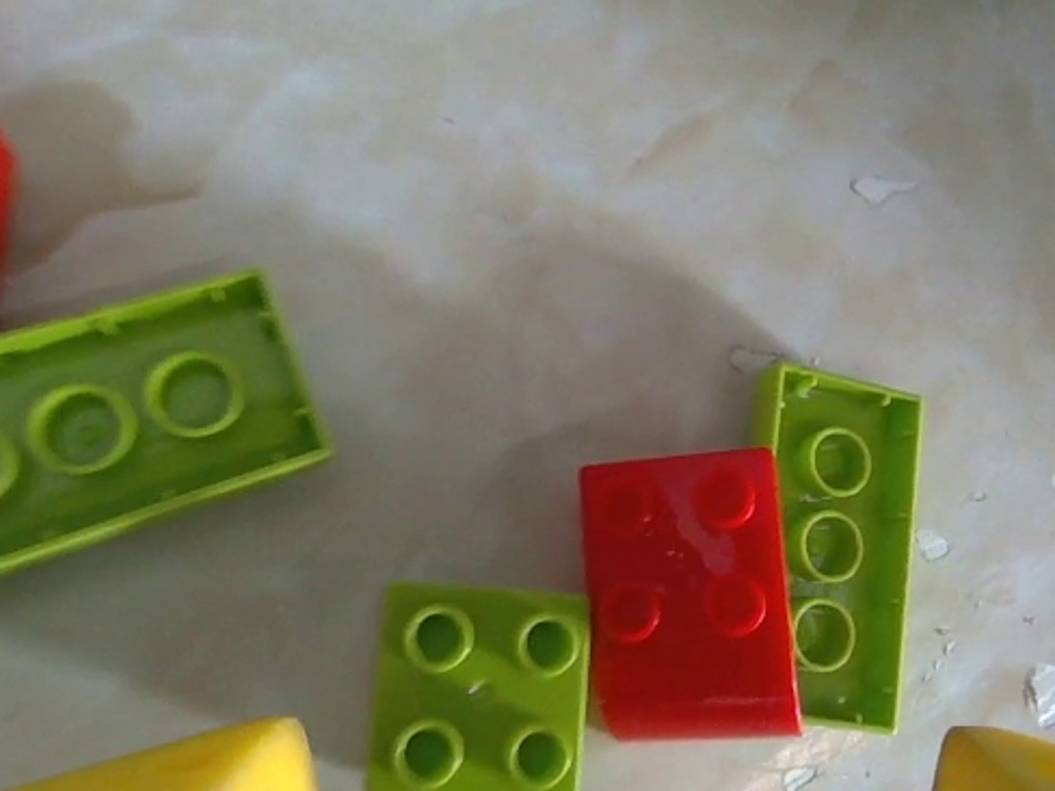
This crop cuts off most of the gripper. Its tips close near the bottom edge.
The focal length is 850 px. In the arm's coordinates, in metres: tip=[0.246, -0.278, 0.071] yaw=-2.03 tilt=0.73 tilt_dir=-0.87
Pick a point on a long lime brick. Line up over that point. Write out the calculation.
Long lime brick: at (102, 424)
Spot straight below the gripper: (545, 731)
Offset right in the image: about -0.065 m
Offset up in the image: about 0.044 m
Image right, in the arm's axes = (cos(yaw), sin(yaw)) = (cos(-2.03), sin(-2.03)) = (-0.443, -0.896)
Image up, in the arm's axes = (-sin(yaw), cos(yaw)) = (0.896, -0.443)
Move = offset right * image right + offset up * image up = -0.065 * (-0.443, -0.896) + 0.044 * (0.896, -0.443) = (0.068, 0.039) m
Goal = tip + move = (0.246, -0.278) + (0.068, 0.039) = (0.314, -0.239) m
Distance to move = sqrt(0.068^2 + 0.039^2) = 0.078 m
Lined up before moving (within 0.02 m)? 0.078 >= 0.02, so no
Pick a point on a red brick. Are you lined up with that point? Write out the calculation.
Red brick: at (686, 591)
Spot straight below the gripper: (545, 731)
Offset right in the image: about 0.021 m
Offset up in the image: about 0.020 m
Image right, in the arm's axes = (cos(yaw), sin(yaw)) = (cos(-2.03), sin(-2.03)) = (-0.443, -0.896)
Image up, in the arm's axes = (-sin(yaw), cos(yaw)) = (0.896, -0.443)
Move = offset right * image right + offset up * image up = 0.021 * (-0.443, -0.896) + 0.020 * (0.896, -0.443) = (0.009, -0.028) m
Goal = tip + move = (0.246, -0.278) + (0.009, -0.028) = (0.255, -0.306) m
Distance to move = sqrt(0.009^2 + (-0.028)^2) = 0.029 m
Lined up (within 0.02 m)? 0.029 >= 0.02, so no
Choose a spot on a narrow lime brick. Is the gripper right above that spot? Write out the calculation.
Narrow lime brick: at (837, 543)
Spot straight below the gripper: (545, 731)
Offset right in the image: about 0.057 m
Offset up in the image: about 0.031 m
Image right, in the arm's axes = (cos(yaw), sin(yaw)) = (cos(-2.03), sin(-2.03)) = (-0.443, -0.896)
Image up, in the arm's axes = (-sin(yaw), cos(yaw)) = (0.896, -0.443)
Move = offset right * image right + offset up * image up = 0.057 * (-0.443, -0.896) + 0.031 * (0.896, -0.443) = (0.003, -0.065) m
Goal = tip + move = (0.246, -0.278) + (0.003, -0.065) = (0.249, -0.343) m
Distance to move = sqrt(0.003^2 + (-0.065)^2) = 0.065 m
Lined up (within 0.02 m)? 0.065 >= 0.02, so no
